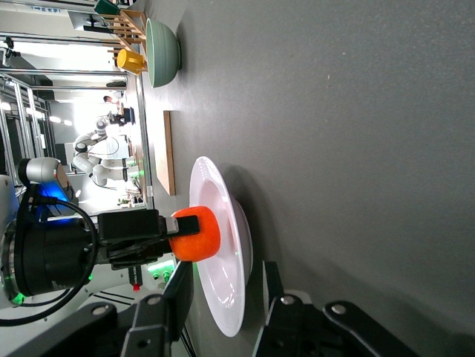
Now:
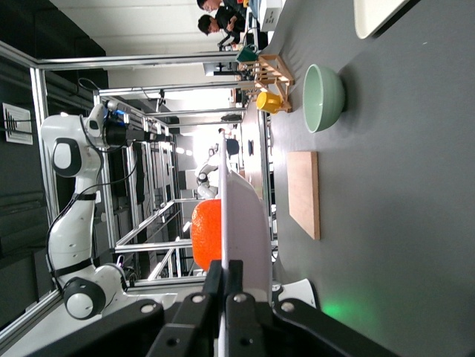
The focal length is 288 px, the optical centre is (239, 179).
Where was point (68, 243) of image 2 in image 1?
out of view
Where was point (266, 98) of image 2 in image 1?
[126, 56]
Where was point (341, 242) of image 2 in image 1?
[185, 192]
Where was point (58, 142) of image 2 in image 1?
out of view
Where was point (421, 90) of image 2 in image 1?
[212, 45]
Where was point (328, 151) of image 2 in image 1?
[175, 109]
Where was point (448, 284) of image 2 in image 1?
hidden
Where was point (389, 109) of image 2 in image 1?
[200, 64]
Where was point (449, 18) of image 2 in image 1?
out of view
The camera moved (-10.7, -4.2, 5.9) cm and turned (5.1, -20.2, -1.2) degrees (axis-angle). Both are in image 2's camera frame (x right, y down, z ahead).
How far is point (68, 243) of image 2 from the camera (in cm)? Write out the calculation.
Match in image 1: out of view, so can't triangulate
Depth by eye ~ 86.9 cm
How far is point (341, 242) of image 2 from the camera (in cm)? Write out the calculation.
Match in image 1: (185, 192)
Lens distortion: small
Without the rotation = (185, 192) rotated by (-5.1, 20.2, 1.2) degrees = (287, 218)
Parallax in x = 287 - 341 = -54 px
Pixels from centre = 287 - 239 = 48 px
Depth = (focal length * move right - pixels from centre * move ahead) / parallax = (288 * (-10.7) - 48 * 5.9) / (-54) = (-3081.6 - 283.2) / (-54) = -3364.8 / (-54) = 62.3 cm
